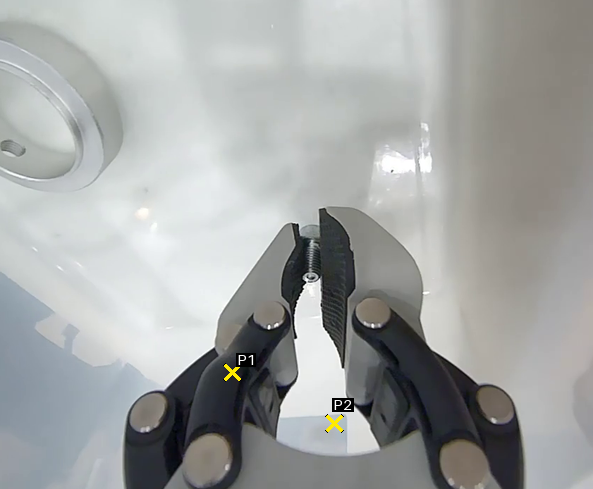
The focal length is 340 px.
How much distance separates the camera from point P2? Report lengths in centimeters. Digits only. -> 15
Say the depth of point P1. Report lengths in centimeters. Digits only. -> 8
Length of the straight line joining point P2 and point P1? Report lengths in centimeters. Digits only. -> 9
